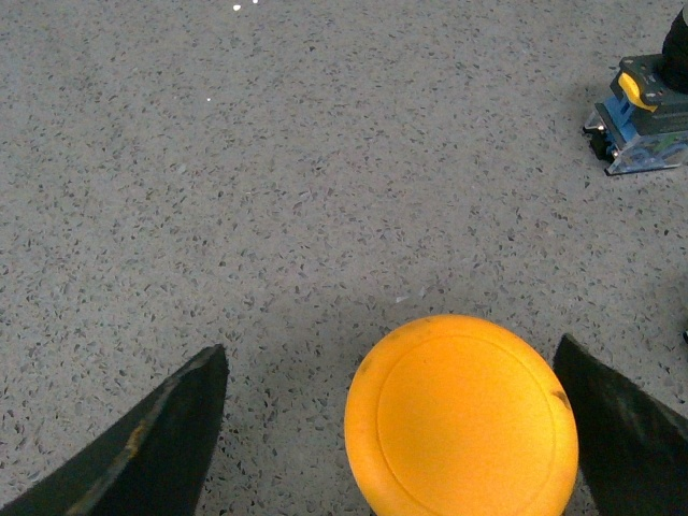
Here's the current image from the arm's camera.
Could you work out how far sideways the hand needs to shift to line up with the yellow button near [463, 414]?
From here, 1.1 cm to the right.

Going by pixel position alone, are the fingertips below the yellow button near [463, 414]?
No.

